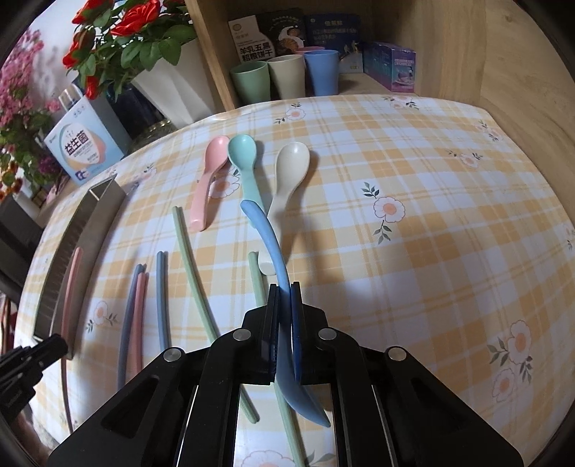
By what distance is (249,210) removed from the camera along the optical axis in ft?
0.44

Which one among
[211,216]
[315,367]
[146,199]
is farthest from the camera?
[146,199]

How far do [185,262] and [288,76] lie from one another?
0.38 metres

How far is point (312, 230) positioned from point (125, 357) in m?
0.21

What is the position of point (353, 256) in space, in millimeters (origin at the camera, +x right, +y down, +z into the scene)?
(54, 14, 164)

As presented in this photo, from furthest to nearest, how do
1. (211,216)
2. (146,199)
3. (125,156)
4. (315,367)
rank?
(125,156) > (146,199) > (211,216) > (315,367)

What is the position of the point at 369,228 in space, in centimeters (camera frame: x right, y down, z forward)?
(7.1, -0.9, 17.5)

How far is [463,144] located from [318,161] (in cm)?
22.4

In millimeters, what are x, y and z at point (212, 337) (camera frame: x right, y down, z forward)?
(-52, 72, 144)

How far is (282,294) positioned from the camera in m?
0.12

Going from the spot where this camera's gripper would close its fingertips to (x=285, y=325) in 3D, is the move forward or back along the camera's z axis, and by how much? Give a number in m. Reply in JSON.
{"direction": "back", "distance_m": 0.025}

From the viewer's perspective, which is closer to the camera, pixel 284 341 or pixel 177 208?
pixel 284 341

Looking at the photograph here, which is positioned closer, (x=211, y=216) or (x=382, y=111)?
(x=211, y=216)

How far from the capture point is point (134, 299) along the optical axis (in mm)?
177

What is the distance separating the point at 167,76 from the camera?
0.867 feet

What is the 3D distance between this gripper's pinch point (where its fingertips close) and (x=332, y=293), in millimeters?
40

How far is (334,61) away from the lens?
323mm

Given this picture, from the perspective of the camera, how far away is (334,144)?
0.823 feet

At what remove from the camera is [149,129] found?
53.1 centimetres

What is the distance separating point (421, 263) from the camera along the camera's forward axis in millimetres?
148

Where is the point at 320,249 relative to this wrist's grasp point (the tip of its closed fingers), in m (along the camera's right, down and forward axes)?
(0.028, -0.028, 0.044)

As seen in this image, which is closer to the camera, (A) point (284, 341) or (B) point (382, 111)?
(A) point (284, 341)

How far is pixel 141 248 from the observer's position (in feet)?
0.71

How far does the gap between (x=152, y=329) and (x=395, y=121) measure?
0.39m

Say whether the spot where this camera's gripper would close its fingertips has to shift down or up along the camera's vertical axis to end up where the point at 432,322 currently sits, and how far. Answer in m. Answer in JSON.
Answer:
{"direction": "down", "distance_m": 0.022}

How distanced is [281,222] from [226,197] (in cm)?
7.5

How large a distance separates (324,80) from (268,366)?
1.560ft
